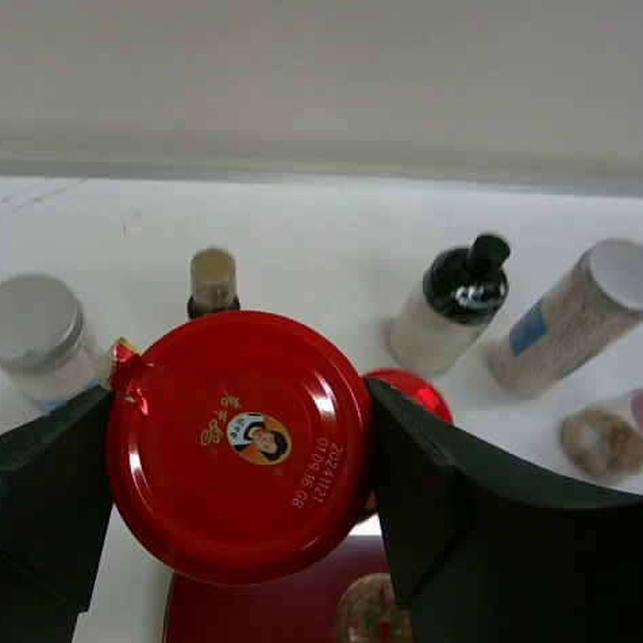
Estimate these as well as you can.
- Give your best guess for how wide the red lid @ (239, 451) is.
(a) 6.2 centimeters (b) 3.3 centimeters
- a
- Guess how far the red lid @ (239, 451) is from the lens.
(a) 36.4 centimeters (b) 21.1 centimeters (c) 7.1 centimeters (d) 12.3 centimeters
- d
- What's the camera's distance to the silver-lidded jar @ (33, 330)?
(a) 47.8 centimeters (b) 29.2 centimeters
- b
